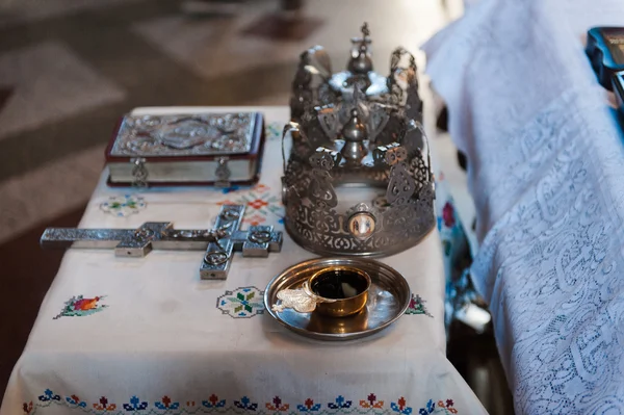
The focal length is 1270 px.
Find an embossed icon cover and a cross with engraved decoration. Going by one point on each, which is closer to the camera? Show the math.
Embossed icon cover: pixel (185, 149), depth ≈ 175.0 cm
Cross with engraved decoration: pixel (178, 240), depth ≈ 158.5 cm
Compare the depths: 158.5 < 175.0
Answer: cross with engraved decoration
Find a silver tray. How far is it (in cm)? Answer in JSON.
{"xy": [343, 328], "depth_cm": 142.2}
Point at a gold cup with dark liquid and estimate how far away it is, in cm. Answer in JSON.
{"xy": [340, 290], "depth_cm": 145.3}
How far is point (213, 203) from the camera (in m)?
1.70
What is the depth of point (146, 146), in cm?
175.7
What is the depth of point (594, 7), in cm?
193.7
